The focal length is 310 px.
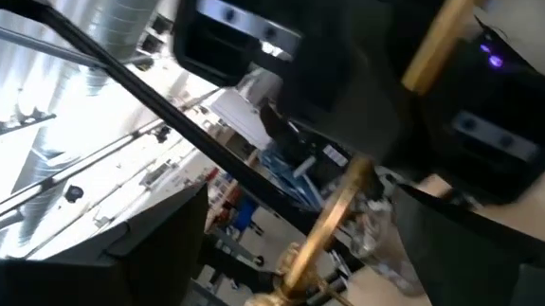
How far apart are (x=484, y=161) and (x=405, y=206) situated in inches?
3.14

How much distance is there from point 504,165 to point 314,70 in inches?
4.13

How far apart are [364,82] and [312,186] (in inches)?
93.70

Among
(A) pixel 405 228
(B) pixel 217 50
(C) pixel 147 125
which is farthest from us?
(C) pixel 147 125

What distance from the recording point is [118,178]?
4.526m

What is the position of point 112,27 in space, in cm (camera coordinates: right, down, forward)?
(-129.6, -102.0, 245.3)

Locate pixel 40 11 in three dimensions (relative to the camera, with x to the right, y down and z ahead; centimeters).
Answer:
(-51.8, -31.5, 67.5)

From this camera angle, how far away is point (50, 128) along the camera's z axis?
2599 millimetres

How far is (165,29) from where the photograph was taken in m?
3.431

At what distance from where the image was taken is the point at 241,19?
0.138 m

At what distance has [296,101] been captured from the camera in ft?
0.422

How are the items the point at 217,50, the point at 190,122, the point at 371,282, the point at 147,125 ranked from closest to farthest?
the point at 217,50, the point at 371,282, the point at 190,122, the point at 147,125

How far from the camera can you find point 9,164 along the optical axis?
2.533 meters

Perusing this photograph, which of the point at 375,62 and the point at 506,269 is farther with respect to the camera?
the point at 375,62

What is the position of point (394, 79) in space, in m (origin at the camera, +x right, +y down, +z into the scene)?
(0.036, -0.022, 0.091)

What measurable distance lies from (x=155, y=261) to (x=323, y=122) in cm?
7.1

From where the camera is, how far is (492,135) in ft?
0.468

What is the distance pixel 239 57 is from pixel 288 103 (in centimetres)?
3.8

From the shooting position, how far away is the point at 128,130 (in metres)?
3.839

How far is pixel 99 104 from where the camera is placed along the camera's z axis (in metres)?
2.957

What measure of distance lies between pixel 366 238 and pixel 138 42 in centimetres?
305.9

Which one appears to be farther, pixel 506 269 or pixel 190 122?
pixel 190 122

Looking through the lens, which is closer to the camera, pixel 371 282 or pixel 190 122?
pixel 371 282
